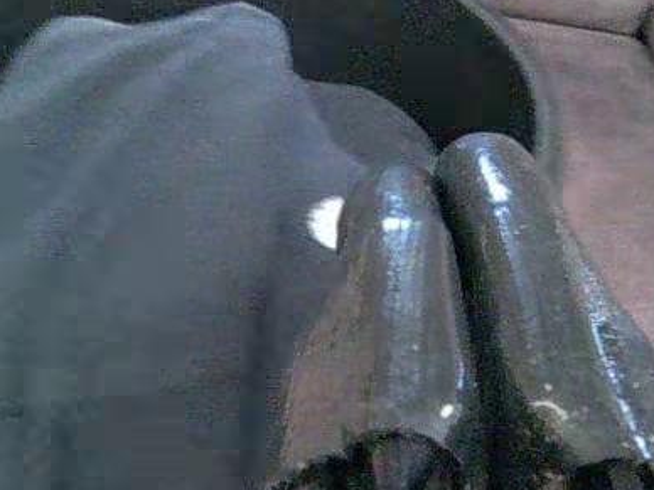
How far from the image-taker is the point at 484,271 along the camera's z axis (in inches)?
2.60

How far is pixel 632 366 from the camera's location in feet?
0.197

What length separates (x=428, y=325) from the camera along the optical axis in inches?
2.39

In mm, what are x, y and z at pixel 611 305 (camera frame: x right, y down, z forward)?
(27, 6, 65)

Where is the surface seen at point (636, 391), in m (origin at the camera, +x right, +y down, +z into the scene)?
(0.027, 0.013, 0.059)

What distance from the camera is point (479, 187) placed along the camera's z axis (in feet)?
0.251

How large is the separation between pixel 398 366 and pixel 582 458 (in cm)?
1.6

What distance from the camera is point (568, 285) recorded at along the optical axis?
0.208 ft

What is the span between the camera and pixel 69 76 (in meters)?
0.221

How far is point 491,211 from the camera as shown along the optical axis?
0.072m

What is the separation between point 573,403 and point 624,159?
75.4 centimetres

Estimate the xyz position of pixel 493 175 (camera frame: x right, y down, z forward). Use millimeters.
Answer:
(19, -8, 77)

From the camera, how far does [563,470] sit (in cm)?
5.6

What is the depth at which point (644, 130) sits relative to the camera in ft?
2.572
